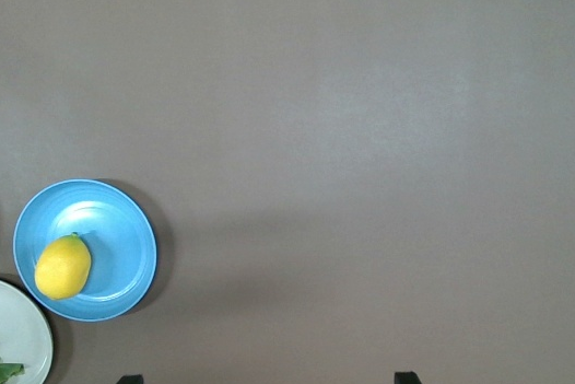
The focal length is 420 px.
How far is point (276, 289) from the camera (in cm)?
60.2
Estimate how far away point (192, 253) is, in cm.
59.9
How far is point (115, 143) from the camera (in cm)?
58.1
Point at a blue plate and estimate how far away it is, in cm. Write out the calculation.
Position in the image: (89, 207)
Edges: (33, 198), (137, 301)
Size in the image = √((137 − 33)² + (301 − 198)²) = 146 px
Physical size ≈ 19.8 cm
Depth = focal length × physical size ÷ size in the image = 420 × 19.8 ÷ 146 = 57.0 cm
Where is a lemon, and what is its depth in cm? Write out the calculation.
Position in the image: (61, 271)
Edges: (49, 297), (78, 237)
Size in the image = √((78 − 49)² + (297 − 237)²) = 67 px
Physical size ≈ 8.5 cm
Depth = focal length × physical size ÷ size in the image = 420 × 8.5 ÷ 67 = 53.3 cm
